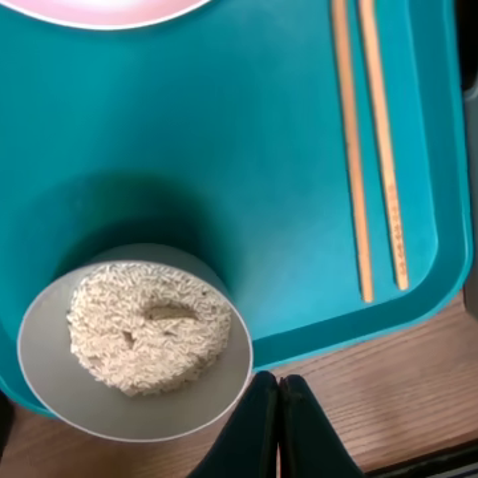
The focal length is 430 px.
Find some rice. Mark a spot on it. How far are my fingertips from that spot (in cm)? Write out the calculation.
Where the fingertips would meet: at (275, 393), depth ≈ 9.5 cm
Rice: at (150, 316), depth ≈ 25.0 cm
Ahead = object depth − fingertip depth = 25.0 − 9.5 = 15.5 cm
Right of the fingertips ≈ -7.4 cm
Down from the fingertips ≈ 1.0 cm
Total distance = √(ahead² + right² + down²) = √(15.5² + (-7.4)² + 1.0²) = 17.2 cm
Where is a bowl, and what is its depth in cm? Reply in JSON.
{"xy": [162, 417], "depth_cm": 26.0}
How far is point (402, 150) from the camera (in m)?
0.244
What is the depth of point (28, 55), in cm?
20.3
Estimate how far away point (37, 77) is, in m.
0.208
